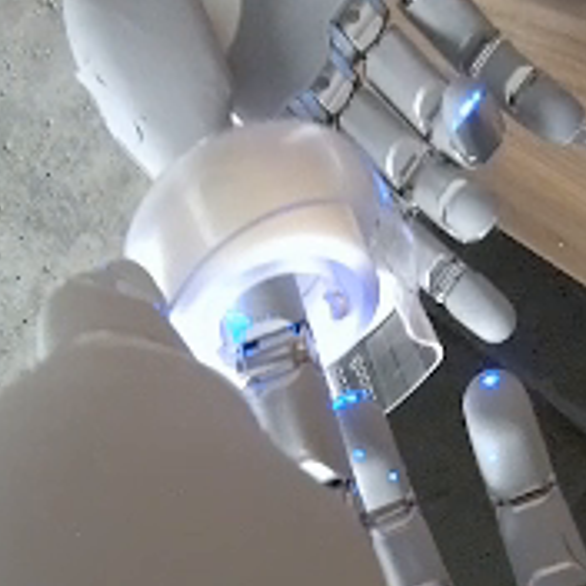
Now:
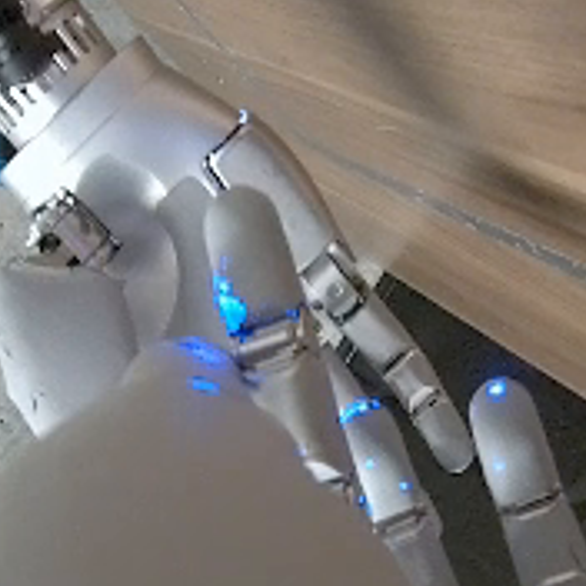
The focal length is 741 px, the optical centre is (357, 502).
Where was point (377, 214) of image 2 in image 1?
hidden
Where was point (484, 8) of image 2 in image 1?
out of view
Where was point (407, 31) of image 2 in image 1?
out of view
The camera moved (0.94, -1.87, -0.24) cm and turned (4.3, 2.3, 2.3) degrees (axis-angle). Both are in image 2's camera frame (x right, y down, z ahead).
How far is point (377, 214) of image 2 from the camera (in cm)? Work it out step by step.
Same point in image 1: hidden, so can't triangulate
Depth by eye ≈ 60.8 cm
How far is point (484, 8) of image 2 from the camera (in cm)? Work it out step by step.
Same point in image 1: out of view, so can't triangulate
Depth by eye ≈ 22.8 cm
